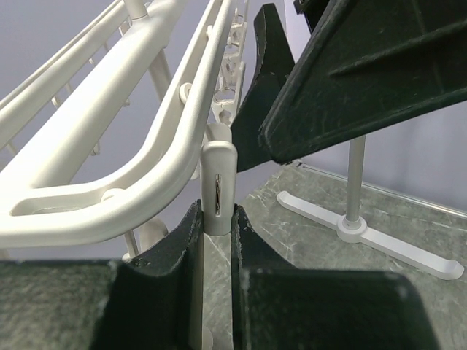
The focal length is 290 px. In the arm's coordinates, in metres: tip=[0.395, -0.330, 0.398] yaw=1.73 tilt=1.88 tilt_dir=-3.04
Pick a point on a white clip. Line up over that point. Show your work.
White clip: pixel (217, 179)
Where the gripper would land: (221, 210)
Error right in the image ≈ 0.007 m
Error up in the image ≈ -0.018 m, ignoring height (the point only appears above the landing spot because of the viewpoint)
Image right, in the arm's axes = (cos(yaw), sin(yaw)) = (cos(1.73), sin(1.73)) = (-0.159, 0.987)
Image up, in the arm's axes = (-sin(yaw), cos(yaw)) = (-0.987, -0.159)
Move = error right × image right + error up × image up = 0.007 × (-0.159, 0.987) + (-0.018) × (-0.987, -0.159) = (0.017, 0.010) m
Target = tip + move = (0.395, -0.330) + (0.017, 0.010) = (0.412, -0.320) m
Length of the move = √(0.017² + 0.010²) = 0.01972 m
Already lined up (within 0.02 m)? 0.01972 < 0.02, so yes
